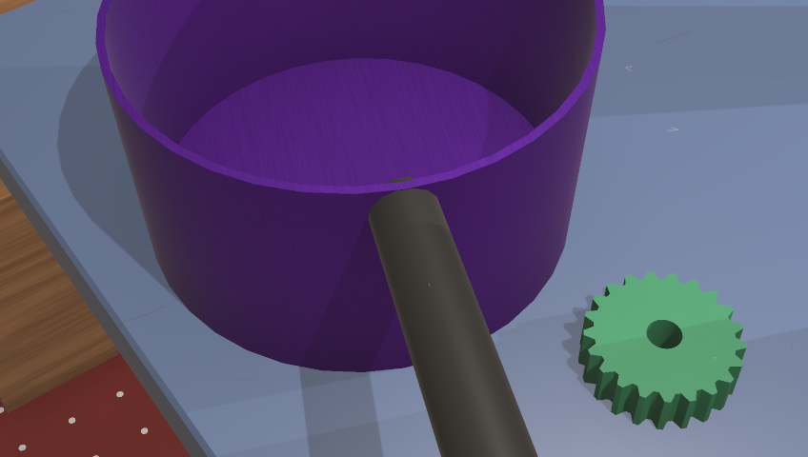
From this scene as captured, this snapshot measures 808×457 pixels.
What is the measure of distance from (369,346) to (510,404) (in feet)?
0.425

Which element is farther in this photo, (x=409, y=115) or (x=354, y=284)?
(x=409, y=115)

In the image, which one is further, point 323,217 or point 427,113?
point 427,113

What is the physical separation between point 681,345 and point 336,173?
15.3 cm

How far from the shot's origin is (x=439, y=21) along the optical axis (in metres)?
0.505

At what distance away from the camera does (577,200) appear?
0.478 m

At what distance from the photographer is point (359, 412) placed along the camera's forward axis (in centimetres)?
41.4

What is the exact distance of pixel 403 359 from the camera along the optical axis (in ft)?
1.384

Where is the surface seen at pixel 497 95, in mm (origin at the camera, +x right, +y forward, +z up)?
(40, 512, 56)

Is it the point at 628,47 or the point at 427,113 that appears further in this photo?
the point at 628,47

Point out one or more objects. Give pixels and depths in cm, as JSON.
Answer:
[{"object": "gear", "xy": [661, 349], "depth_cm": 41.0}]

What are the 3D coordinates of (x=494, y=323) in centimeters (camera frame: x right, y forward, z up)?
(3.2, 43.1, -3.4)

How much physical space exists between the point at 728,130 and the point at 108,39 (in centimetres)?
25.5

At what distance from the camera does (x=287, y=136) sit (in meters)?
0.497

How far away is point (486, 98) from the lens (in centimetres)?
51.1

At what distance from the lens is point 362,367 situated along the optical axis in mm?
423

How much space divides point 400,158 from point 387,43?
6.2 centimetres

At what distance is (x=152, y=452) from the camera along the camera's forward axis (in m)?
1.186
